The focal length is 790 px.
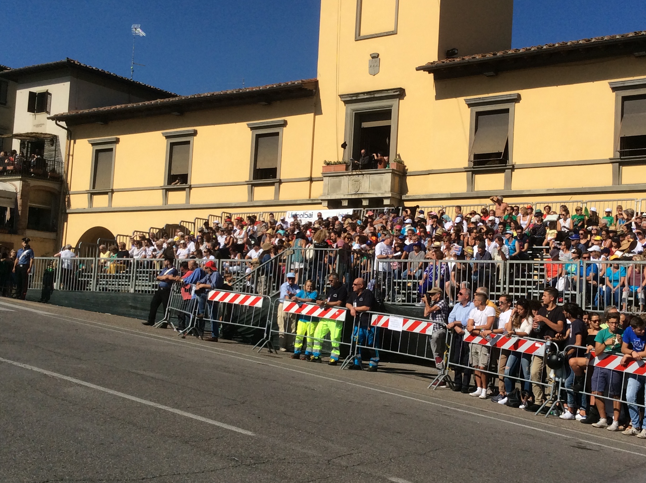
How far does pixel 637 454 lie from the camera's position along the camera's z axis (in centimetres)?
910

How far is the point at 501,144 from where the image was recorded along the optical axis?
2292cm

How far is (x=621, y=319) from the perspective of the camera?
11.6 m

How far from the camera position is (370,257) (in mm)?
16709

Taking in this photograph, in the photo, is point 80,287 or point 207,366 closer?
point 207,366

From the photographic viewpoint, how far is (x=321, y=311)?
15.4 meters

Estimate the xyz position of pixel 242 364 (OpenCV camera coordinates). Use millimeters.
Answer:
(-1330, 2048, 13265)

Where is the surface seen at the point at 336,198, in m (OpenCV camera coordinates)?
(0.45, -1.41, 25.51)

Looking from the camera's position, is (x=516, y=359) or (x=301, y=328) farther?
(x=301, y=328)

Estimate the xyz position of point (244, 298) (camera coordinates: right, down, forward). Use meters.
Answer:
(-1.68, 1.23, 17.08)

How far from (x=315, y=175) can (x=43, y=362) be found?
16897 mm

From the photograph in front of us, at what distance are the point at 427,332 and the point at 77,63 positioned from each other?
99.8 feet

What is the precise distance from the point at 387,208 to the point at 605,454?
1585 cm

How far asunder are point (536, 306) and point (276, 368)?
14.6ft

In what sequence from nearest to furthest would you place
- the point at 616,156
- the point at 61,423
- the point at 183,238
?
the point at 61,423 < the point at 616,156 < the point at 183,238

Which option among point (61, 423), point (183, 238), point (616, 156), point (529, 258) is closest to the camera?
point (61, 423)

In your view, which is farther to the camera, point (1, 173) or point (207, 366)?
point (1, 173)

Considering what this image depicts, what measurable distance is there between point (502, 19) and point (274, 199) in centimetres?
1028

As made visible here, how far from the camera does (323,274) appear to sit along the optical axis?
55.6 ft

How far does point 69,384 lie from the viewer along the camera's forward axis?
9.61 m

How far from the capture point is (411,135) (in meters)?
24.9

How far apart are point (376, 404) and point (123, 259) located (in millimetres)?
13599

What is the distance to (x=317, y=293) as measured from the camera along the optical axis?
1641cm
